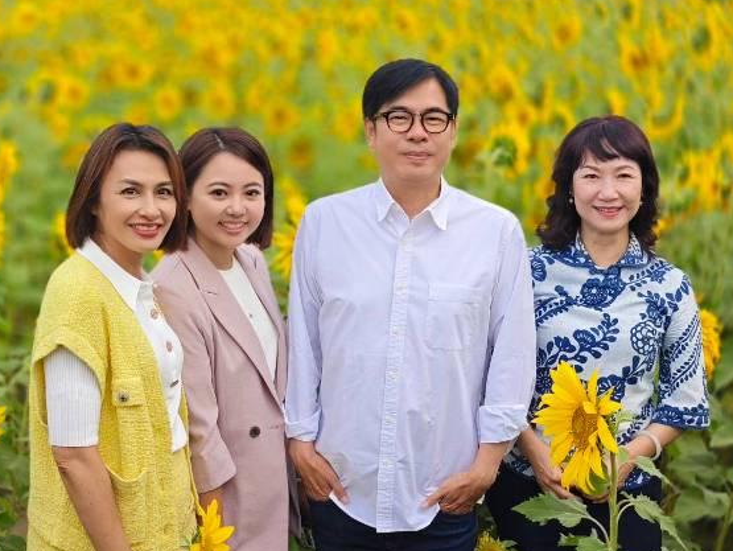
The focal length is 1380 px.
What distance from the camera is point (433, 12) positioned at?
720 centimetres

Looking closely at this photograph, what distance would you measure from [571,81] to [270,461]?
119 inches

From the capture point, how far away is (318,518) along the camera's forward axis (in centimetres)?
202

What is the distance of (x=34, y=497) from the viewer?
180cm

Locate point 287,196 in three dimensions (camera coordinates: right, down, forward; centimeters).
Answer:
(-21, -21, 360)

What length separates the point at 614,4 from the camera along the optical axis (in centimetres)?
576

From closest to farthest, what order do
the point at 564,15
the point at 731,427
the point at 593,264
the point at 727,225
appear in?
the point at 593,264
the point at 731,427
the point at 727,225
the point at 564,15

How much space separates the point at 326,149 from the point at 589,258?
8.79 ft

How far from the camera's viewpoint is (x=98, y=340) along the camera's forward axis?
5.65ft

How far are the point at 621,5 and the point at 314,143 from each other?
67.8 inches

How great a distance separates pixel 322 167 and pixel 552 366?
8.31ft

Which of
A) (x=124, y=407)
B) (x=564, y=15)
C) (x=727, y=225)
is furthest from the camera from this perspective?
(x=564, y=15)

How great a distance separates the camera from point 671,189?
318cm

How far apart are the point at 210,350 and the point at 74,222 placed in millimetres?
292

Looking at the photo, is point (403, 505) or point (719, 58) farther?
point (719, 58)

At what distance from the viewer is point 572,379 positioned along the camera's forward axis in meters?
1.67

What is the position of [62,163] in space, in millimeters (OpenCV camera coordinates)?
(-1102, -407, 4965)

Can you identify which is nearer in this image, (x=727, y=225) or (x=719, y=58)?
(x=727, y=225)

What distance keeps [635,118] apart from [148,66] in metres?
2.66

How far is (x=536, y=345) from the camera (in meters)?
2.03

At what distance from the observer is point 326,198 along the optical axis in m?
2.01

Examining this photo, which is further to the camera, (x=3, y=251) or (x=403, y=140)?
(x=3, y=251)

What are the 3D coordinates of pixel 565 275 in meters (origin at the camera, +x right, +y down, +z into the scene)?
(0.30, 0.00, 2.04)
